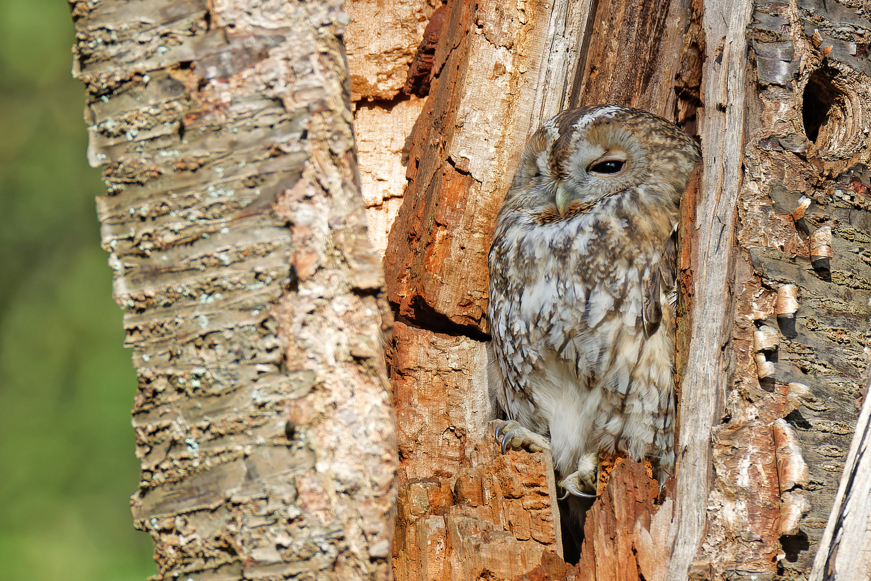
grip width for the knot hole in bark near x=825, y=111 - 3.6 centimeters
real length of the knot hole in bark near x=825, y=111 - 6.6 centimeters
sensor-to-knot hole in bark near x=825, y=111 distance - 69.7 centimeters
